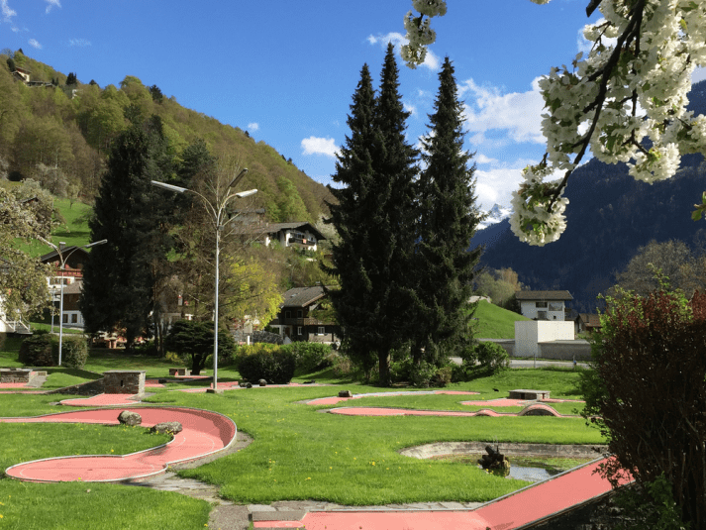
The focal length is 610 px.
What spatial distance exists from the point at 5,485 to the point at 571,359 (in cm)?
4520

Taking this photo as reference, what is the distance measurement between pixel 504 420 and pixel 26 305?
63.7 feet

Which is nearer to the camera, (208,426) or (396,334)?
(208,426)

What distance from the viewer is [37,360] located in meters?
37.2

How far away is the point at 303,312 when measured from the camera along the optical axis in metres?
74.9

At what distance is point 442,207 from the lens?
113ft

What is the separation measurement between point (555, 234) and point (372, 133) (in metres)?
30.2

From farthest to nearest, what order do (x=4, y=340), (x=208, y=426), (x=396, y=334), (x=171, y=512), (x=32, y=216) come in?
(x=4, y=340), (x=396, y=334), (x=32, y=216), (x=208, y=426), (x=171, y=512)

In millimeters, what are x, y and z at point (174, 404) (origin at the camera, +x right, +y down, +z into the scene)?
(-5993, 4685, 20069)

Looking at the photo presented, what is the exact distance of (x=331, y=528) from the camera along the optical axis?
26.1 feet

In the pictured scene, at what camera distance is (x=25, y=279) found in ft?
81.9

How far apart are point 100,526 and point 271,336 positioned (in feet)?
187

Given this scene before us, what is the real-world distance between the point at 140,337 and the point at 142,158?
16307 mm

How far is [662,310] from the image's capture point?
702 cm

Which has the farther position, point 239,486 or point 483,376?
point 483,376

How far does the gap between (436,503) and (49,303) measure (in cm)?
2303

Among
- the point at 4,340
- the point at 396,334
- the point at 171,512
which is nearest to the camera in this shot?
the point at 171,512

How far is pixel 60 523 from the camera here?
7429 mm

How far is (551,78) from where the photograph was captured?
372 cm

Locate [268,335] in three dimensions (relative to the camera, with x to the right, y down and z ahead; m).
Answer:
(-9.06, 7.52, 64.57)

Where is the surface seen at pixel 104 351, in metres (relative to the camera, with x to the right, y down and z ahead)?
(-21.51, 7.45, 51.30)

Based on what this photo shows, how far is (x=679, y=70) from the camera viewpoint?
13.1 ft

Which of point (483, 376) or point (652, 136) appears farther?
point (483, 376)
